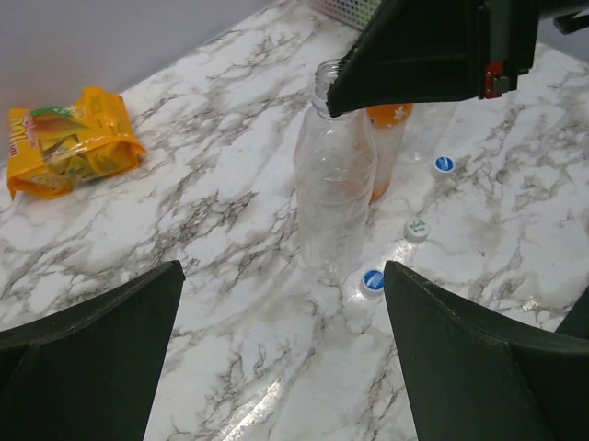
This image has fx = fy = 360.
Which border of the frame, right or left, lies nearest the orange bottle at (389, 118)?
right
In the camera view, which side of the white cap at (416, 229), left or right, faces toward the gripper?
left
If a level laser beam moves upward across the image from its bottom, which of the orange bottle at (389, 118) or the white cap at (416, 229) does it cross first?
the white cap
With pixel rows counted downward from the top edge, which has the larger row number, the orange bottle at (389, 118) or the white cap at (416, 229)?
the white cap
